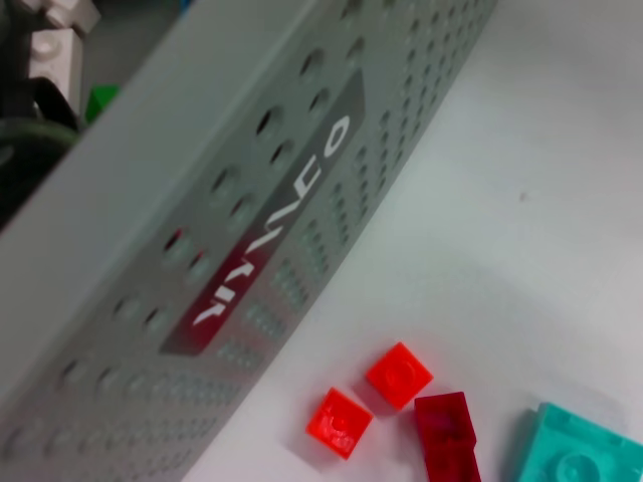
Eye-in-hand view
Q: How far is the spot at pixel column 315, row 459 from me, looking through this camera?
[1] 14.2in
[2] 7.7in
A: [2]
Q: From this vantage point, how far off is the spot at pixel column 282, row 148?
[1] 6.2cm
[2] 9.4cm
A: [2]
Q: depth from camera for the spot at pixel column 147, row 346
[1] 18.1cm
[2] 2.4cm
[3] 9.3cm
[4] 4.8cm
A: [3]
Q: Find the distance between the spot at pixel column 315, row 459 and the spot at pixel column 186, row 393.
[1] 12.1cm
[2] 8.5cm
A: [2]
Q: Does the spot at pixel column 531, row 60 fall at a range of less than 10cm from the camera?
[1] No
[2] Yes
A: [1]
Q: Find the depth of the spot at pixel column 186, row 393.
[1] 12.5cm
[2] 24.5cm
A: [1]
